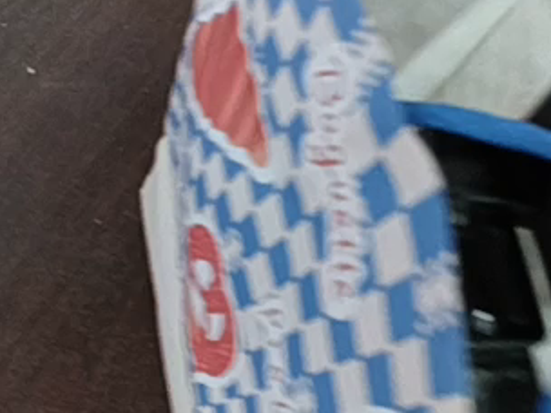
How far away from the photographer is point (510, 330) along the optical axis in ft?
0.33

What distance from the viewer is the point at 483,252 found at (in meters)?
0.10

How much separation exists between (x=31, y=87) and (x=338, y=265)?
0.37 meters

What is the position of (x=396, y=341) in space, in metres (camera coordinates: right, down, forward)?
(0.020, 0.023, 0.100)

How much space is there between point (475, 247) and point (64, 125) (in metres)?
0.36

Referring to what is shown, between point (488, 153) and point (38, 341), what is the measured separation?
0.33 metres

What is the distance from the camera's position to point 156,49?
1.433 ft

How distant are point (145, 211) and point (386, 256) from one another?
0.30m

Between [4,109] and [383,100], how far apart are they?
38.0 centimetres

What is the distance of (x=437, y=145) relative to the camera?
4.45 inches

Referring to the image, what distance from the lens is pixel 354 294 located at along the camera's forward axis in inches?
4.37

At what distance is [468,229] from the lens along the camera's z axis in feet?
0.35

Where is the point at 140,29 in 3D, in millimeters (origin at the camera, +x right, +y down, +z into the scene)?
(-104, -132, 442)

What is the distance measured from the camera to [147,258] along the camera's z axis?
385mm

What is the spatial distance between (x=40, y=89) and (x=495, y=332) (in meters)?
0.40

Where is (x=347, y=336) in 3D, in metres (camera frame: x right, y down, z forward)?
(0.013, 0.025, 0.114)

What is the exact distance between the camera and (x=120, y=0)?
1.474 feet

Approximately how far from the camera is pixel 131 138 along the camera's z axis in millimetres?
412
